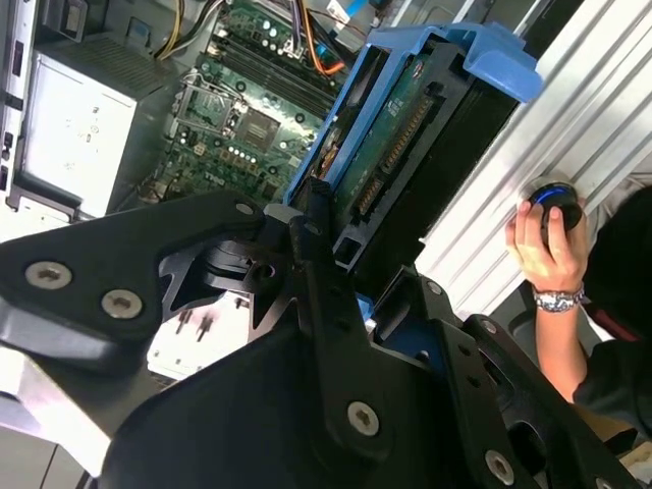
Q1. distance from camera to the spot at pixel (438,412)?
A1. 0.081 m

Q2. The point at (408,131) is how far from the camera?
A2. 0.118 m

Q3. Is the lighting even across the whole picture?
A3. No, some pale surfaces are glaringly bright while the black parts are quite dark.

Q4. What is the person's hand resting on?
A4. A round black knob-like device

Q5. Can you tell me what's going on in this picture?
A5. A black robotic gripper reaches over an open computer case and holds a blue-framed part, while a person at the right has a hand on a round black device.

